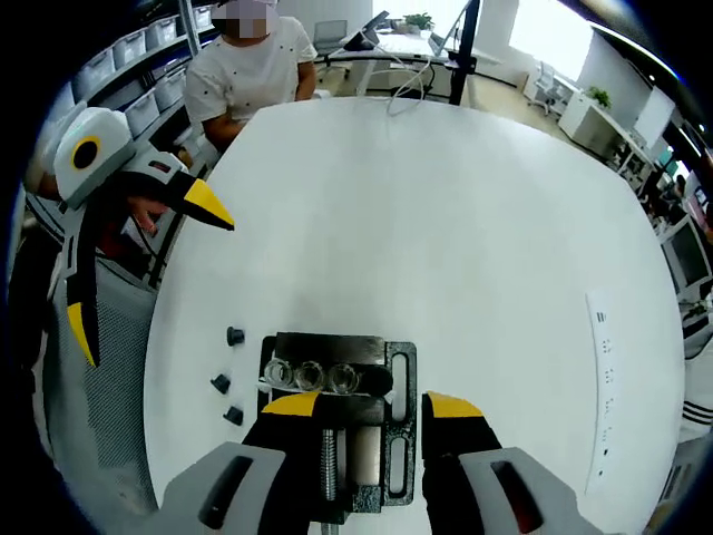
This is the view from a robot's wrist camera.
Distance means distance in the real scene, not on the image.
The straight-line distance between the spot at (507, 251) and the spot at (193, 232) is 16.0 inches.
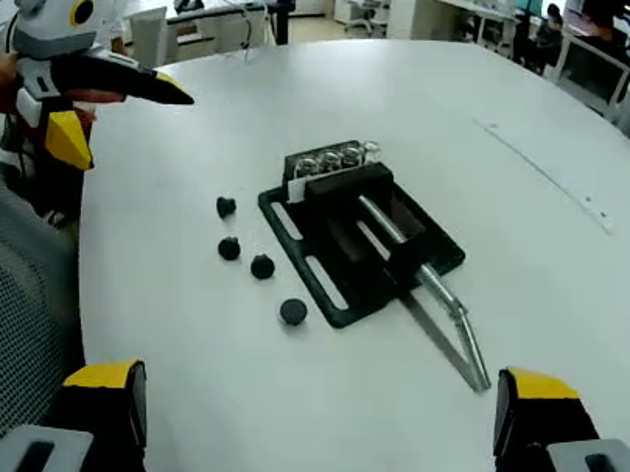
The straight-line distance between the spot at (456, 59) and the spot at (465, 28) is 129.5 inches.
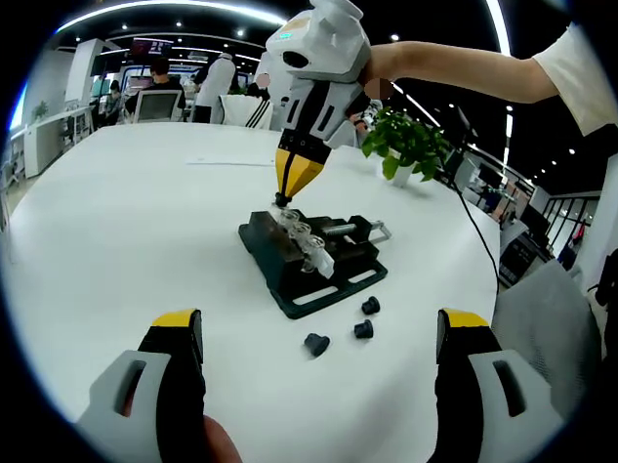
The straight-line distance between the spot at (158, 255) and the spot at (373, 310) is 9.2 inches.
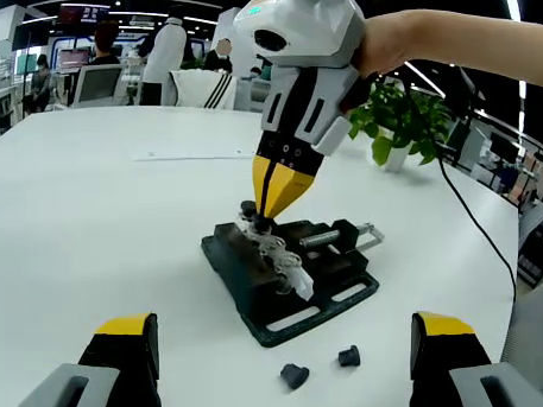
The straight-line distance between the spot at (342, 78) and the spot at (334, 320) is 7.9 inches.
